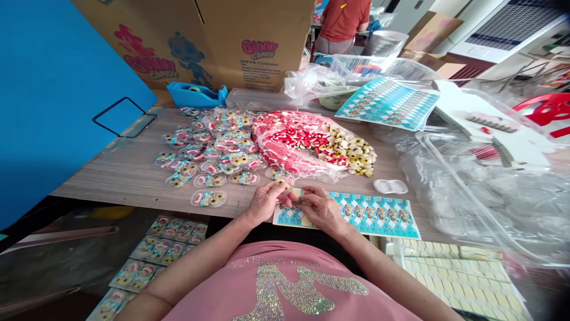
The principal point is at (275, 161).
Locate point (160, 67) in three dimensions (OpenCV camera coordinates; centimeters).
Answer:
(-41.5, -45.0, 50.8)

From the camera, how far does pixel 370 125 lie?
1.833 ft

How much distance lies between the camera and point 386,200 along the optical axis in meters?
0.369

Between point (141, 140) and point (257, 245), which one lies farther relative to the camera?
point (141, 140)

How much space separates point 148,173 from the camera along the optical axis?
38.0 cm

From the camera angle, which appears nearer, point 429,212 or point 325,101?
point 429,212

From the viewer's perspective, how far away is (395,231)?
12.91 inches

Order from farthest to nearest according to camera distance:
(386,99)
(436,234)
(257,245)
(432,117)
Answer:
(432,117), (386,99), (436,234), (257,245)

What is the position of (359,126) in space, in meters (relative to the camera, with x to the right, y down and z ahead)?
(0.344, -0.188, 0.576)

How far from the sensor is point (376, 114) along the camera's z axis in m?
0.421

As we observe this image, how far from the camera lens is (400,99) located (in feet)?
1.523

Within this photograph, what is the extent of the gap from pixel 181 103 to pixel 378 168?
2.503ft

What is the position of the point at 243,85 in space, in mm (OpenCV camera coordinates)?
(-124, -397, 556)

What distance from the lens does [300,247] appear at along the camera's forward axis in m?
0.265

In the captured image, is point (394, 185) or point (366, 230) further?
point (394, 185)

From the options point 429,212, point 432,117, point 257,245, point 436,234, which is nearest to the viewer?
point 257,245

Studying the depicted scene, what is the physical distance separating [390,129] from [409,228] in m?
0.400

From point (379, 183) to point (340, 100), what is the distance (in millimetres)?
422

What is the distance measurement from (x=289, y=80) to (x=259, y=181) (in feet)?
1.345

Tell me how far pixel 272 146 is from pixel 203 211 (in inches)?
10.62

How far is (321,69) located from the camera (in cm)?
55.5

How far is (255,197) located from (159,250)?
50.8 cm

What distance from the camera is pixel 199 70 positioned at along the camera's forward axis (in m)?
0.504
